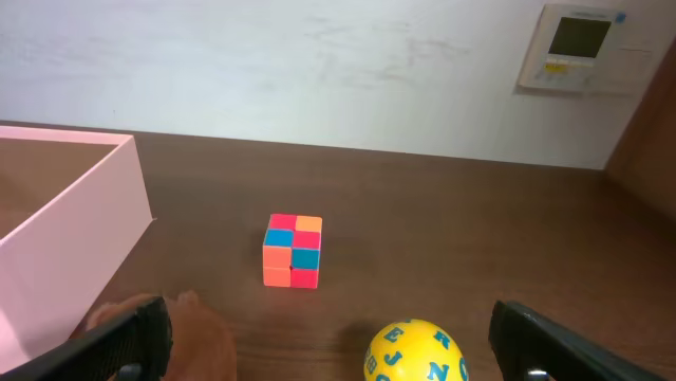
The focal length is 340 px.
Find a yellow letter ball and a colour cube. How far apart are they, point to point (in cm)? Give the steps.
Yellow letter ball: at (414, 350), depth: about 20.7 cm
Colour cube: at (292, 245), depth: about 30.6 cm
Difference across the image: about 9.9 cm
Depth difference = 30.6 - 20.7 = 9.9 cm
Distance = sqrt(difference across the image^2 + depth difference^2) = sqrt(9.9^2 + 9.9^2) = 14.0 cm
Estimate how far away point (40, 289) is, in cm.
22.4
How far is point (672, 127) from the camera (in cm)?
54.4
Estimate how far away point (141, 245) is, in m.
0.356
